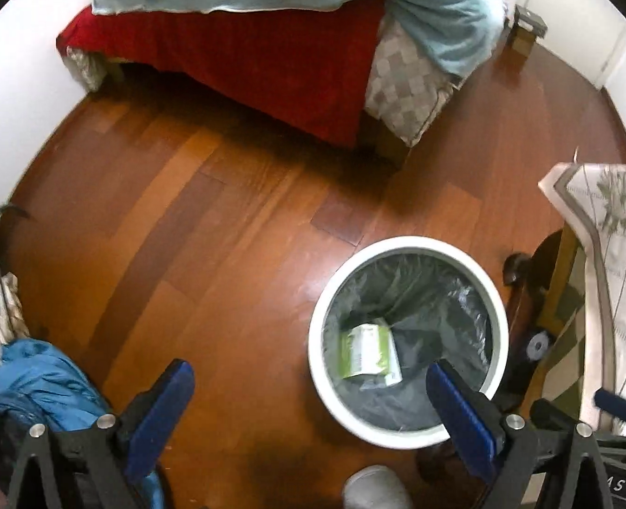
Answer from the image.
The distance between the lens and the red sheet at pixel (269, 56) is four hundred ninety-nine millimetres.
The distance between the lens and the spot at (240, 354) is five hundred fifty-eight millimetres.
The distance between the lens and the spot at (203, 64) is six hundred three millimetres.
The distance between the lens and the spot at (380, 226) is six hundred forty-eight millimetres.
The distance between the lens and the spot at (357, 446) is four hundred eighty-one millimetres.
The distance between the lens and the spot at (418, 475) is four hundred forty-five millimetres.
